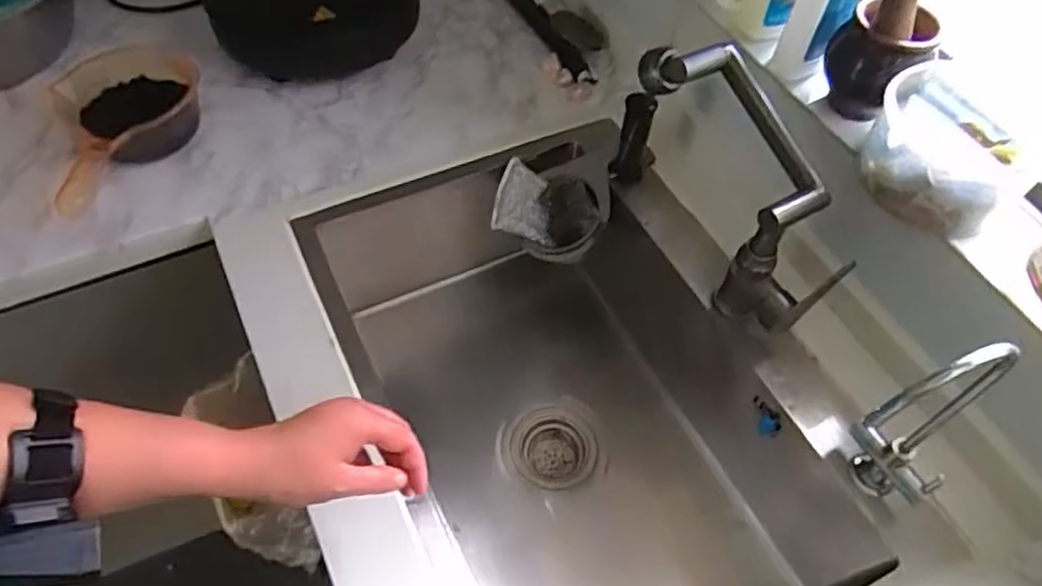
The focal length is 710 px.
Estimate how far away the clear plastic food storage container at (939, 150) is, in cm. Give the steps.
Edges: (885, 91), (1006, 199)
Real size ≈ 14.8 cm
Size in the image = sqrt((1006 - 885)^2 + (199 - 91)^2) = 162 px
Depth = focal length * real size / size in the image = 710 * 14.8 / 162 = 64.9 cm
